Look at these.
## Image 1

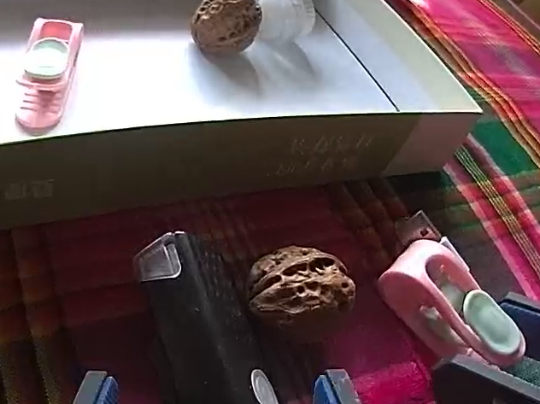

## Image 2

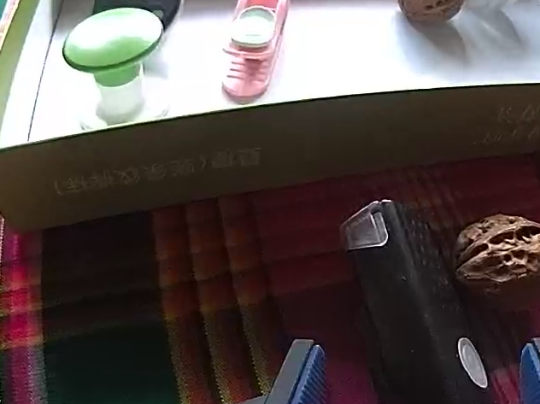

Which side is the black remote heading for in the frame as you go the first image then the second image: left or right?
right
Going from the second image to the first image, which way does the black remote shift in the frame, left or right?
left
